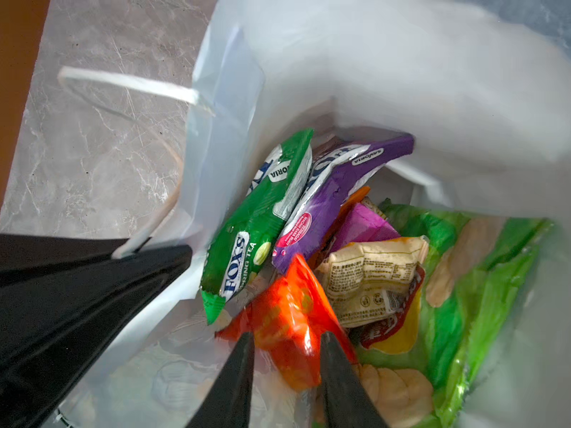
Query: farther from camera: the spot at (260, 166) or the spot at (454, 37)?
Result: The spot at (260, 166).
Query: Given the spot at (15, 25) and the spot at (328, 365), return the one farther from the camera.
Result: The spot at (15, 25).
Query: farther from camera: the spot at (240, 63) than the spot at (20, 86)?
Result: No.
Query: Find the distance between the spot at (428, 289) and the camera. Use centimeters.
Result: Around 16.4 centimetres.
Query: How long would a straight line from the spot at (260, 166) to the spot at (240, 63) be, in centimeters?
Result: Around 6.3 centimetres.
